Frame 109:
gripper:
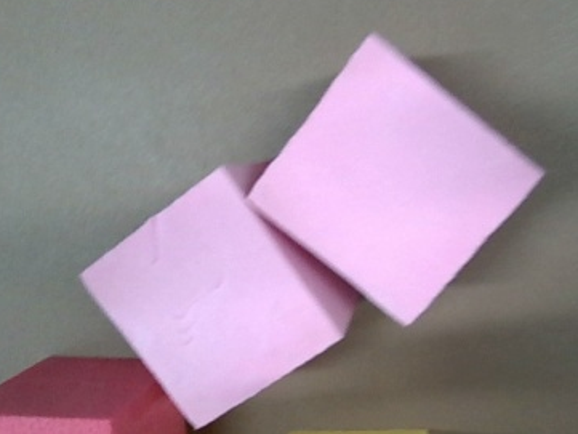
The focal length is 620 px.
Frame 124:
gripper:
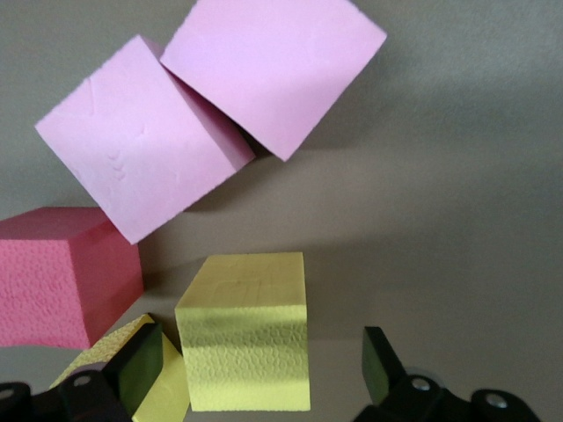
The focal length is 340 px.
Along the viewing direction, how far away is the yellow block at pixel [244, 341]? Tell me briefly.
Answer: About 15.8 cm.
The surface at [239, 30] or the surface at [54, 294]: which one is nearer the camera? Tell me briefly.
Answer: The surface at [239, 30], it seems.
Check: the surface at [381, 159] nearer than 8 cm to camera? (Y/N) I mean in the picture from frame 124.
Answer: N
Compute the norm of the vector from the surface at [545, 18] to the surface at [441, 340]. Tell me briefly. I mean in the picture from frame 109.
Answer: That's roughly 12.5 cm.
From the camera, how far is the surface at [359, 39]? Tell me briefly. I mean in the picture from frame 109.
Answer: It's 23.3 cm away.
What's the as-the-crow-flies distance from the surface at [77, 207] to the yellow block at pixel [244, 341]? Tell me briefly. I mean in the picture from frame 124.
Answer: It's about 14.0 cm.
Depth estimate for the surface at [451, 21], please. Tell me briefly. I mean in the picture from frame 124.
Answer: Approximately 17.2 cm.
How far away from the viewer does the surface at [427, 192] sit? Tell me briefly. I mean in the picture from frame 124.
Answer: It's about 19.8 cm away.
